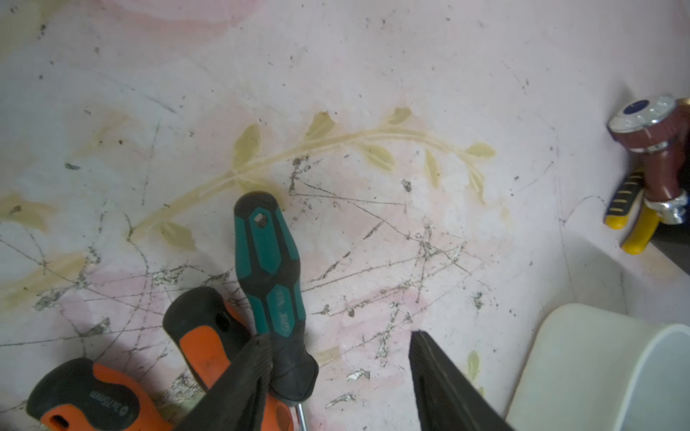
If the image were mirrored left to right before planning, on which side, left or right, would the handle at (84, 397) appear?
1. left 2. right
2
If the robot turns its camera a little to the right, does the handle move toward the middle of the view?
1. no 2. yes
1
